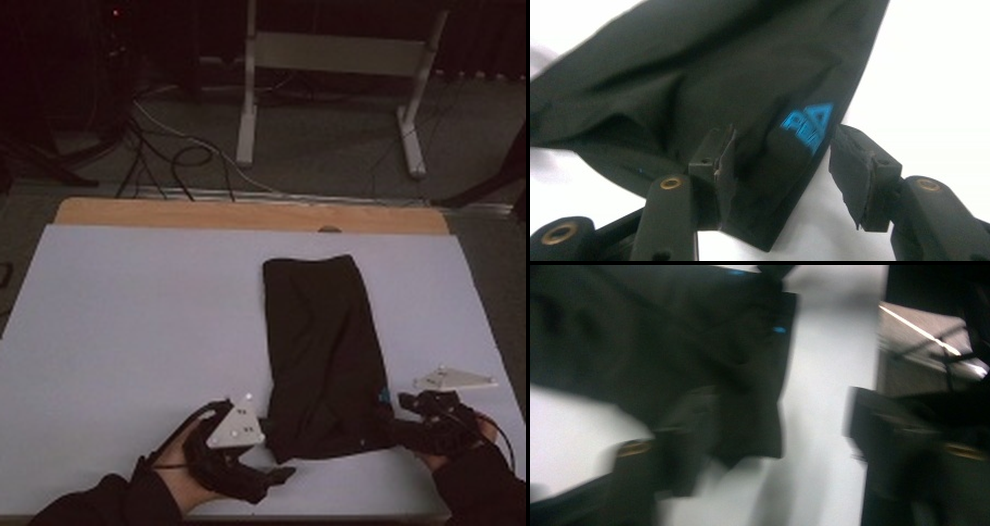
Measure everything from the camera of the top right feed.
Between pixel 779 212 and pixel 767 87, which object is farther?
pixel 767 87

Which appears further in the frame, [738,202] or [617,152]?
[617,152]

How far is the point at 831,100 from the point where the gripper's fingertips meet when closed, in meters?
0.044

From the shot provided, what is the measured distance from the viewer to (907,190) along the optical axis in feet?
0.215

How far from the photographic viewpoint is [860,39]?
0.536 ft

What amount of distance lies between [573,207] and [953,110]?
0.242 metres

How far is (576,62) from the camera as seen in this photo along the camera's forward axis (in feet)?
0.566

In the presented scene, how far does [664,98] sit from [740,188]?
0.262 ft

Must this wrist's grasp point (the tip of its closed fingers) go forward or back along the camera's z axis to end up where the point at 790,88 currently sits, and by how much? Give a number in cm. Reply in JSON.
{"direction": "forward", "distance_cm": 2.6}

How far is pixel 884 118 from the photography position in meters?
0.144

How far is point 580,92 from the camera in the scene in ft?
0.530

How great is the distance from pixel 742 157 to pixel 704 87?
0.061m

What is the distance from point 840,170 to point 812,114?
0.148 feet

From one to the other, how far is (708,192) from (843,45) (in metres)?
0.138

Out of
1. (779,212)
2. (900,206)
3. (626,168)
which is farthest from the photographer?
(626,168)

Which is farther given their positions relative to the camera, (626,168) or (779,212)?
(626,168)

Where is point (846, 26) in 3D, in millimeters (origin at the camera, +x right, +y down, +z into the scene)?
(62, -74, 167)

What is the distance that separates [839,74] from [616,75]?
15.1cm

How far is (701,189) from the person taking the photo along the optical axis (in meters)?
0.072

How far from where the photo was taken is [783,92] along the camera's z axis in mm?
137

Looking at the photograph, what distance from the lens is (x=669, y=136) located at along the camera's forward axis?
0.458 ft

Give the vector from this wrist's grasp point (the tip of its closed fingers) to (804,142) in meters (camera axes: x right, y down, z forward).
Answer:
(0.013, -0.001, 0.003)

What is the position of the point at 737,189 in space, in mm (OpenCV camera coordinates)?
(-10, 27, 109)

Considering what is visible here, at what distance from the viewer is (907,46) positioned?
0.165 m

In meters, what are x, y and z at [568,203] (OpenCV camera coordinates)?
(-0.121, 0.047, 0.148)

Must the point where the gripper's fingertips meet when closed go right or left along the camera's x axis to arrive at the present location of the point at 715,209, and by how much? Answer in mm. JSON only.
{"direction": "left", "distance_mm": 22}

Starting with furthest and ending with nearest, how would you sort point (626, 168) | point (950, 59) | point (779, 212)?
point (950, 59)
point (626, 168)
point (779, 212)
